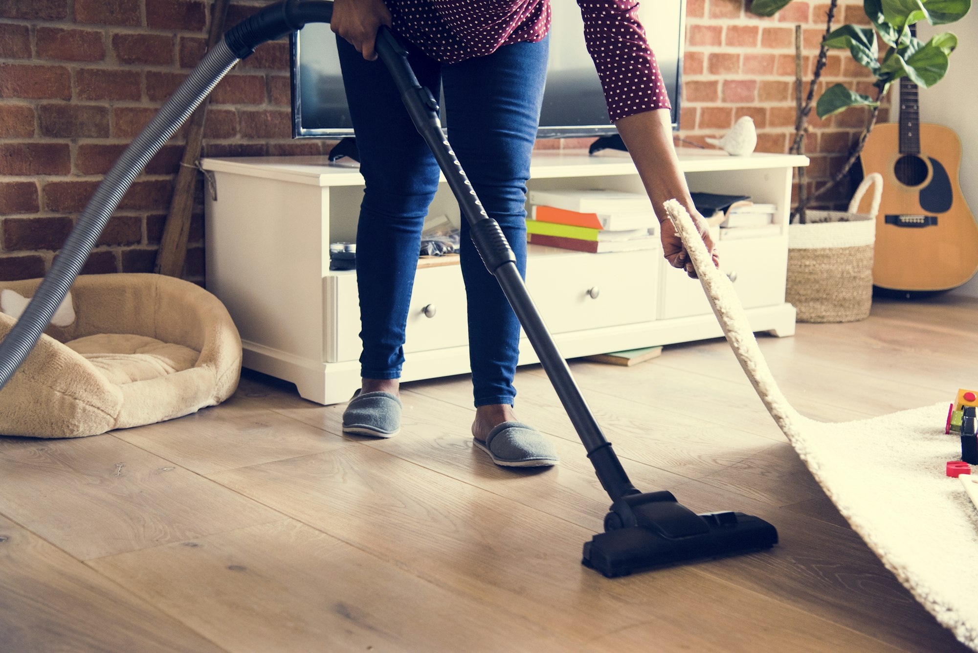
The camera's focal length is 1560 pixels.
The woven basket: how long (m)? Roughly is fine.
Somewhere around 0.4 m.
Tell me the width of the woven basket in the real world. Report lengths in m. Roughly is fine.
Just about 0.2 m.
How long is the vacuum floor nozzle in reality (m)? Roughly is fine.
Around 0.3 m long.
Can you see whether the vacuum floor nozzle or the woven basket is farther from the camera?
It would be the woven basket.
